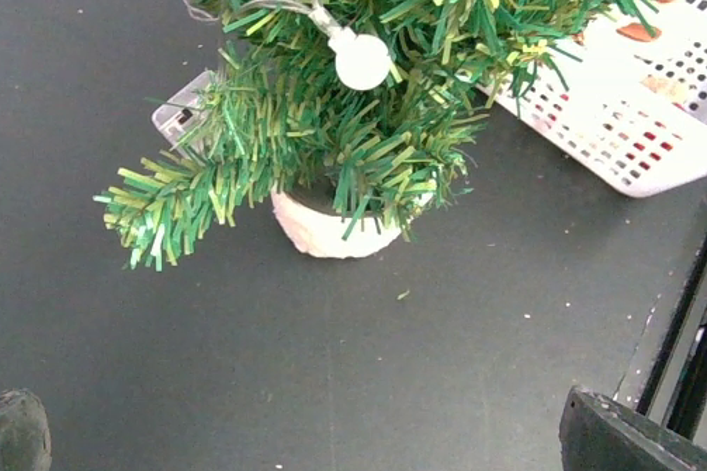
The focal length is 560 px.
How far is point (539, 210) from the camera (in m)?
0.372
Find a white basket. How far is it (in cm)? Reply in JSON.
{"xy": [650, 146], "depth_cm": 31.7}
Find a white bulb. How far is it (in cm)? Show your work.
Pixel: (363, 55)
Opposite edges: (357, 36), (369, 89)
Size in the image = √((369 − 357)² + (89 − 36)²) = 54 px
Real size ≈ 1.5 cm
Depth = focal length × real size / size in the image = 560 × 1.5 / 54 = 15.6 cm
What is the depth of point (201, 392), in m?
0.309
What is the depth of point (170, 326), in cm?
32.5
